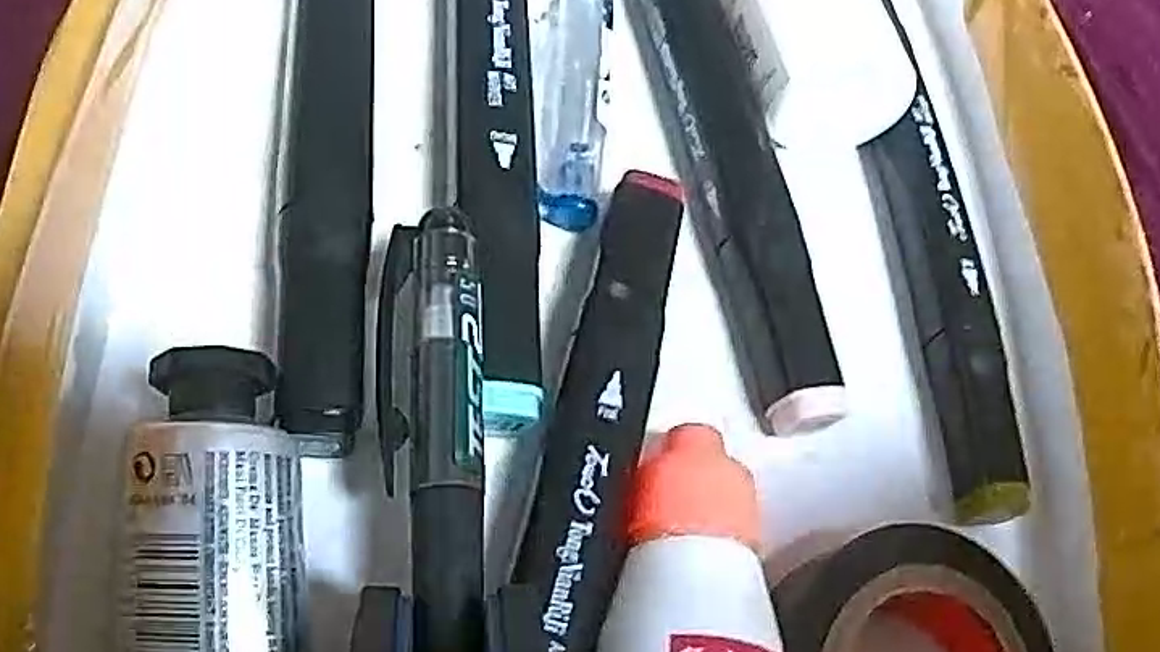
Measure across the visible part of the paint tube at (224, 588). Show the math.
Actual size: about 2.2 cm
Edge pixels: (123, 588), (299, 588)
Size in the image = 299 - 123 = 176 px
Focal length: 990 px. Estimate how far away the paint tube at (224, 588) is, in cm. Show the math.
Depth = focal length * actual size / size in the image = 990 * 2.2 / 176 = 12.4 cm
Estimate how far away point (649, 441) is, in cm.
15.6
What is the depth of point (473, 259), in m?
0.144
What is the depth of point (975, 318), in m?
0.170
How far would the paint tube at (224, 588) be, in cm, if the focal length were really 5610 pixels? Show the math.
Depth = focal length * actual size / size in the image = 5610 * 2.2 / 176 = 70.1 cm
